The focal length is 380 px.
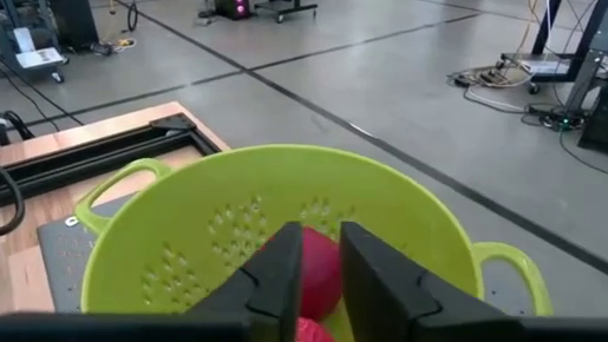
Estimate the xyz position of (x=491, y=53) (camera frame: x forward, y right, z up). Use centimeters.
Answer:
(370.9, 176.4, 110.7)

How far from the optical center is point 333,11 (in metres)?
5.040

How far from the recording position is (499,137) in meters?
2.402

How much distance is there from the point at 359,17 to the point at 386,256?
5155mm

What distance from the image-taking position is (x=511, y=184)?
6.548ft

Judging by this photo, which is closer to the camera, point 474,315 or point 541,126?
point 474,315

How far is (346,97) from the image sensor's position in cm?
286.2

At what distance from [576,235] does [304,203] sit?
6.229ft

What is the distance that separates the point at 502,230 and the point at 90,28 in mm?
3889

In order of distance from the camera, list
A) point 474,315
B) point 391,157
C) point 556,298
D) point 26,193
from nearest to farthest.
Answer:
point 474,315, point 26,193, point 556,298, point 391,157

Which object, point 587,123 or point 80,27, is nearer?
point 587,123

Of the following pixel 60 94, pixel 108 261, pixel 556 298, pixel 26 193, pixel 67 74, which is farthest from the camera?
pixel 67 74

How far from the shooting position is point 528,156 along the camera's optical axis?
222.5 cm

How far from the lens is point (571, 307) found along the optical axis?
1.390 m

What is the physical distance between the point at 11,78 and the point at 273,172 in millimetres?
3867

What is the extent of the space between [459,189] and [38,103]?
2.922 m

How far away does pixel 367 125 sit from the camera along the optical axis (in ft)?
8.185

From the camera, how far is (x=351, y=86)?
3.032m

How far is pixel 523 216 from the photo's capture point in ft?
5.892

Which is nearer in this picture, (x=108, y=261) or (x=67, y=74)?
(x=108, y=261)

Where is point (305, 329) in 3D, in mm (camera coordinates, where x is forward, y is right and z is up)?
(154, 0, -63)

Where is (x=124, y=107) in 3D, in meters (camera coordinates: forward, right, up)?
(2.723, -1.299, 0.457)

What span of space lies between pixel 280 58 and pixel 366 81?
899mm
